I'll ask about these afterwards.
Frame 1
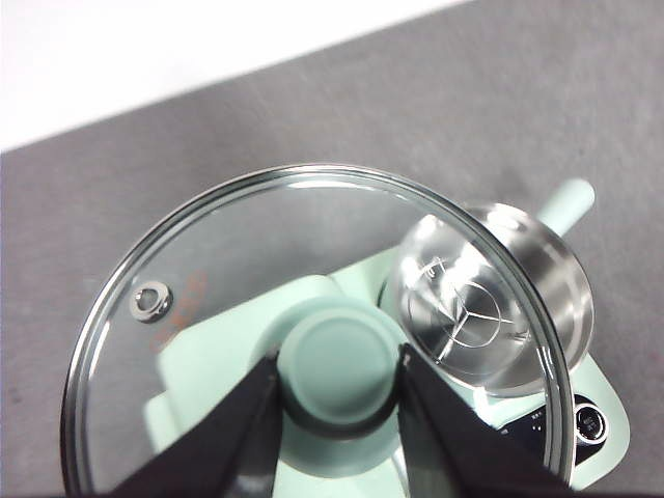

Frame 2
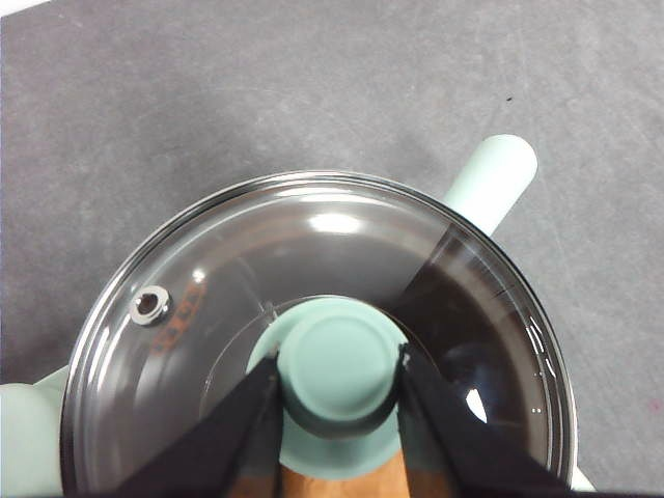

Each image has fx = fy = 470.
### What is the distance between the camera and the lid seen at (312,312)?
0.113 m

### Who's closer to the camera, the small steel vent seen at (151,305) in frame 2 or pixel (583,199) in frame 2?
the small steel vent seen at (151,305) in frame 2

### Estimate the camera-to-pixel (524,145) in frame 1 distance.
0.600 m

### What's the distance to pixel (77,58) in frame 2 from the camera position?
0.381 m

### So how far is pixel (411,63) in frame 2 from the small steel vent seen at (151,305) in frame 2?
0.338 m

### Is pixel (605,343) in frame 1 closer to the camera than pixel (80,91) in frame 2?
no

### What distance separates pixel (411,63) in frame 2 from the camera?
0.415 m

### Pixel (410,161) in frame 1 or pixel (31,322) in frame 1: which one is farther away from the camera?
pixel (410,161) in frame 1

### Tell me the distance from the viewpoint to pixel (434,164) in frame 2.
0.374 m

